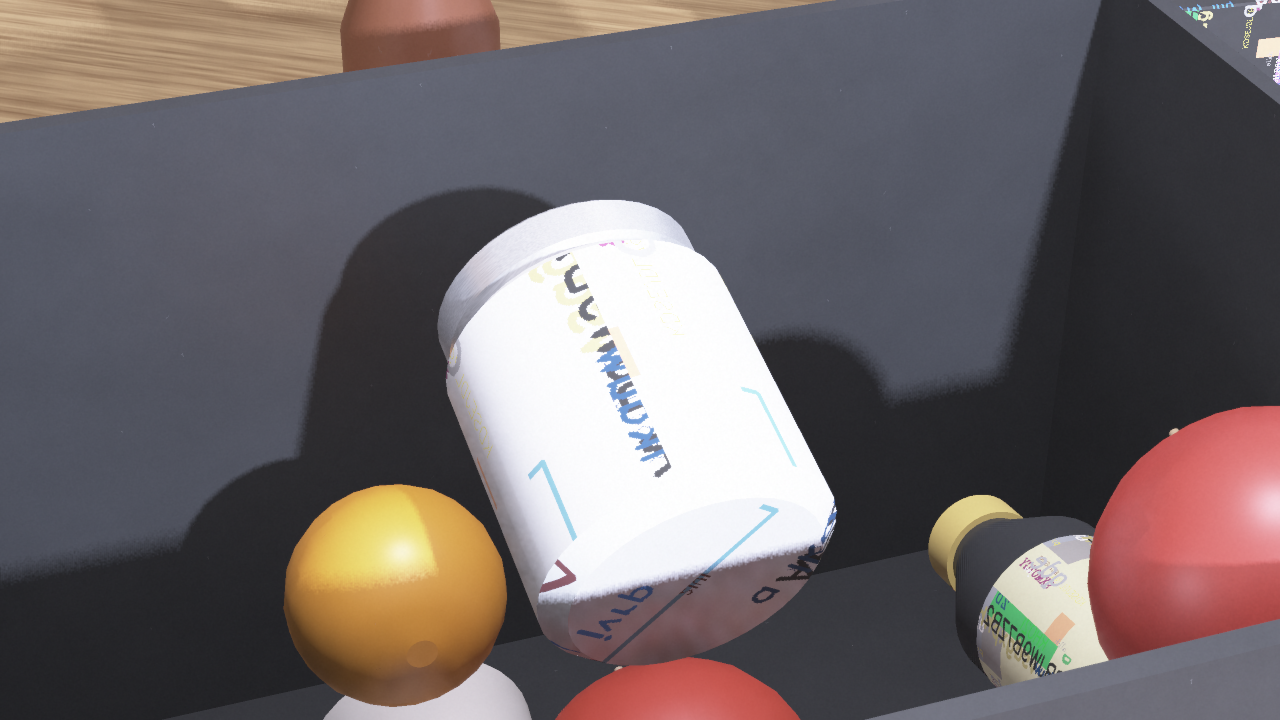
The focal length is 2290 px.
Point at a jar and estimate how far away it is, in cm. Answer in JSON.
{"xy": [629, 435], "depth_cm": 55.1}
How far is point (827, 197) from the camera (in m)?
0.720
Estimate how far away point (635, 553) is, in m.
0.550
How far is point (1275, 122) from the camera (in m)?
0.639
